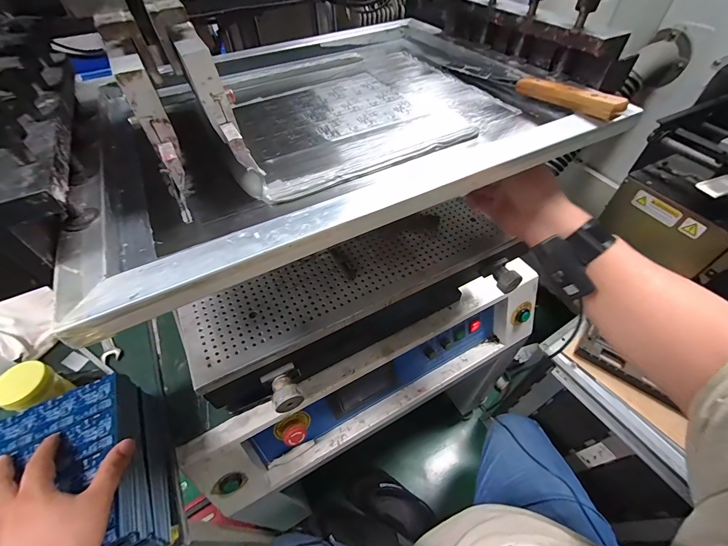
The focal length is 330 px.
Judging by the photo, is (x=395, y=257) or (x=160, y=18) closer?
(x=160, y=18)

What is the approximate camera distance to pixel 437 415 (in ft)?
3.845

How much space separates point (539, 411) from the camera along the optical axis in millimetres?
887

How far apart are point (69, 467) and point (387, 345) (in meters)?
0.426

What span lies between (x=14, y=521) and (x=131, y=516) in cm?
9.1

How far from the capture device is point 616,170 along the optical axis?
3.247ft

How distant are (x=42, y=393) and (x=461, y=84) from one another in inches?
28.20

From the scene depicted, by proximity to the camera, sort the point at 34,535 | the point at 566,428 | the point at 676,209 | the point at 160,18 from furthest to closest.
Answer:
the point at 566,428, the point at 676,209, the point at 34,535, the point at 160,18

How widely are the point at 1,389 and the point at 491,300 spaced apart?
75.9 cm

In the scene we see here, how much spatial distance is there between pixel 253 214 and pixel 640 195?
898 millimetres

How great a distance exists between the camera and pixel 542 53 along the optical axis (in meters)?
0.408

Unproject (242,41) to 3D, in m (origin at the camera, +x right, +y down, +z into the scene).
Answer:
(-0.218, -0.413, 0.586)

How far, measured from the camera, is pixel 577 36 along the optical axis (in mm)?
340

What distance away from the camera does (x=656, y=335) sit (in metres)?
0.330

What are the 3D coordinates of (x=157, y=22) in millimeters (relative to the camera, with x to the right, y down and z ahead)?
(-139, -169, 222)

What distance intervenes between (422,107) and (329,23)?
1.238 feet

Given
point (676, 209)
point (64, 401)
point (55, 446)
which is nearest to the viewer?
point (55, 446)

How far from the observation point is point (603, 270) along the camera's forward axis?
1.131 ft

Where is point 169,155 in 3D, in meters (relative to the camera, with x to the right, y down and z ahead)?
(-0.137, -0.082, 0.230)

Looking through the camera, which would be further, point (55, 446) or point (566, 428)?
point (566, 428)

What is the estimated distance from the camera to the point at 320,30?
0.615 m

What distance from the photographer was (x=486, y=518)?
413 mm

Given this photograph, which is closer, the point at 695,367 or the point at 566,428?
the point at 695,367
